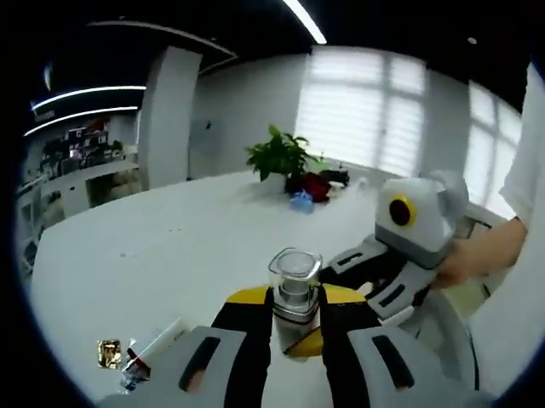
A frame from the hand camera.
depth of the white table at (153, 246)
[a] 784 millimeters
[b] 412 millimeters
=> b
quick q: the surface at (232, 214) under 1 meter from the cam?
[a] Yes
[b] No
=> a
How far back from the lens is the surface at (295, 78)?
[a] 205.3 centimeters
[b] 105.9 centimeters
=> a
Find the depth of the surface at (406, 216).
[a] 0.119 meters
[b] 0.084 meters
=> a
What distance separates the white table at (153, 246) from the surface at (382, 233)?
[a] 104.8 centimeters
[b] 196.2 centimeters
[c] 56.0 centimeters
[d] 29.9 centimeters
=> c
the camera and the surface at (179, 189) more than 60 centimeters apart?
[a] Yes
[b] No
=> a
